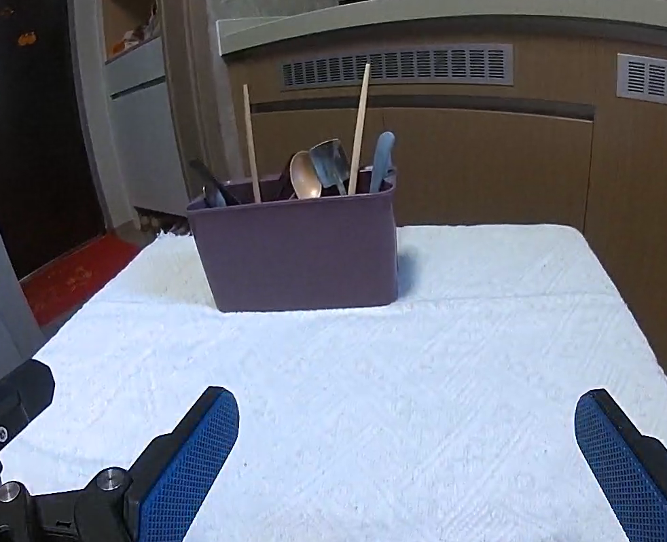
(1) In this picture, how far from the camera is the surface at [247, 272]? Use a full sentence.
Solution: In this image, the depth of the surface at [247, 272] is roughly 0.374 metres.
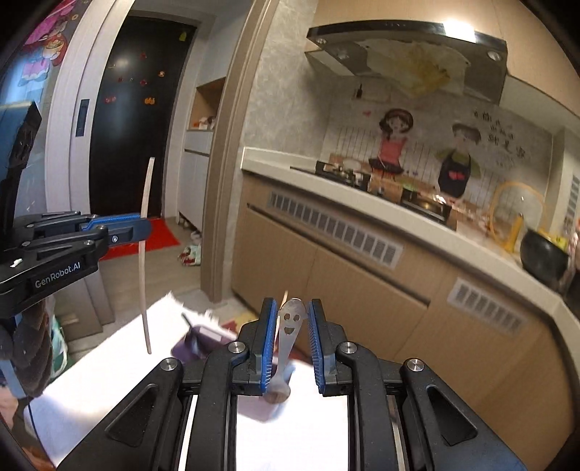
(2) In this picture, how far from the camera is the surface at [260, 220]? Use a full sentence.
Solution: In this image, the depth of the surface at [260, 220] is roughly 1.014 metres.
